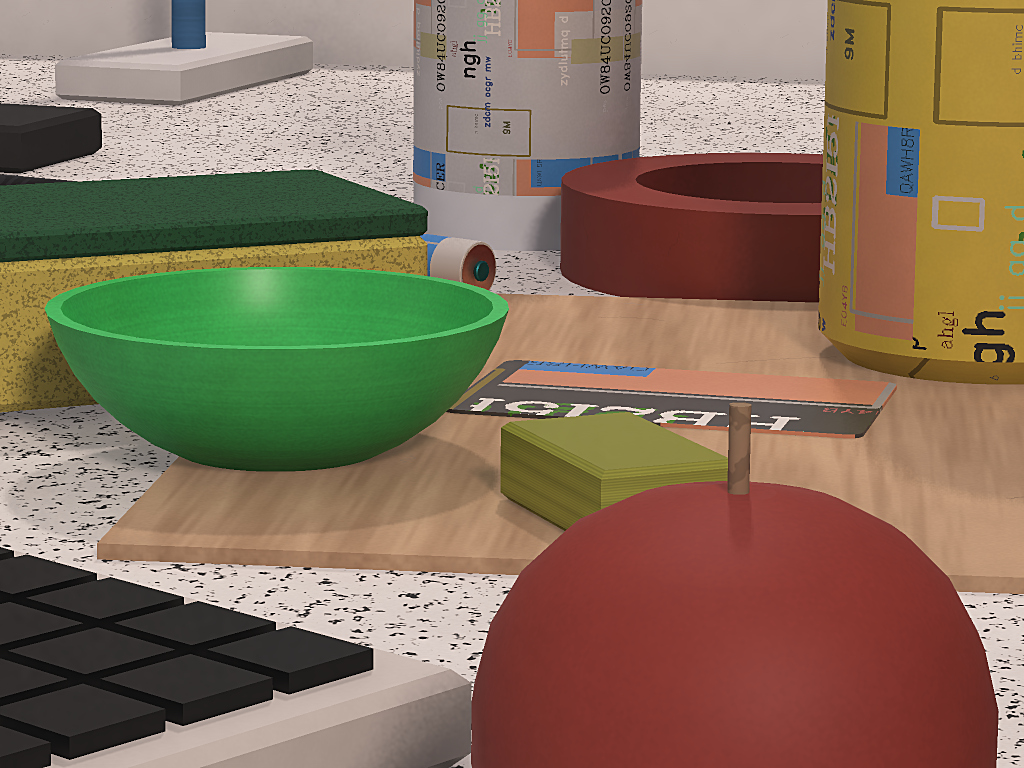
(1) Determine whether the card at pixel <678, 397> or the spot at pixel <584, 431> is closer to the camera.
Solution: The spot at pixel <584, 431>
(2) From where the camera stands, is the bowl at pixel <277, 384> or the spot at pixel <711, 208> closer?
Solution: The bowl at pixel <277, 384>
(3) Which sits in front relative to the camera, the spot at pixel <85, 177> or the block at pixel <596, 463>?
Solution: The block at pixel <596, 463>
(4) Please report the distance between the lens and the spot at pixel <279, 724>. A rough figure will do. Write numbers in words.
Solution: Forty-two centimetres
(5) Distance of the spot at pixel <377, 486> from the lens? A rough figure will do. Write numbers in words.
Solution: Sixty centimetres
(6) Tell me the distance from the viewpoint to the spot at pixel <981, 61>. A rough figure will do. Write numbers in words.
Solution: Sixty-seven centimetres
